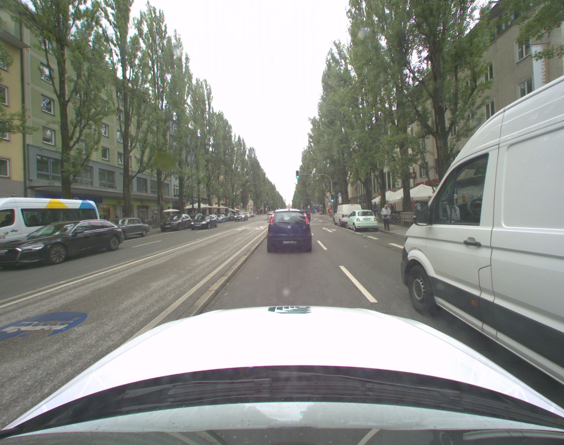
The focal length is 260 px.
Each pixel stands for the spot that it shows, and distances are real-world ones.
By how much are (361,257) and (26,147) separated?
28.9m

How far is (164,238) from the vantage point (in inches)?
708

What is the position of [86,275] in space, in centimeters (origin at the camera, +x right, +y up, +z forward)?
(-468, -125, 641)

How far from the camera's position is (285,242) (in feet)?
29.9

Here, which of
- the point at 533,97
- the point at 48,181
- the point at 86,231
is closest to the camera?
the point at 533,97

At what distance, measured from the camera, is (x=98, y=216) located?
588 inches

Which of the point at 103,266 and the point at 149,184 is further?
the point at 149,184

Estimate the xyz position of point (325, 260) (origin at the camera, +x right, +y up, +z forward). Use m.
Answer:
(1.32, -1.12, 7.82)

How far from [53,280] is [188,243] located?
19.5ft

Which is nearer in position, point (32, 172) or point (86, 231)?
point (86, 231)

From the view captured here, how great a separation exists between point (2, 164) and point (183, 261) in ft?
79.6

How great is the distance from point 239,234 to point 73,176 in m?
14.7

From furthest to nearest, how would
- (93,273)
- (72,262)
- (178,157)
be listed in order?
(178,157)
(72,262)
(93,273)

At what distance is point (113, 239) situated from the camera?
1199 centimetres

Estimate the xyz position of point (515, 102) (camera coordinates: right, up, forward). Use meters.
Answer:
(2.08, 1.06, 2.21)

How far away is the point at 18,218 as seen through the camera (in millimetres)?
10644

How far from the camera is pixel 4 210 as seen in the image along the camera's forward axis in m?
10.2

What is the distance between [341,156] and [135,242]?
3474cm

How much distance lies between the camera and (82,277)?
6.14 m

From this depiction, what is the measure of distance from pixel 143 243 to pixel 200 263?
31.1 ft

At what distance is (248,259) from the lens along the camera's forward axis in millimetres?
8270

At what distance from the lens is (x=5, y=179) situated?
2059 centimetres

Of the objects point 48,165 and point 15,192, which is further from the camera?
point 48,165
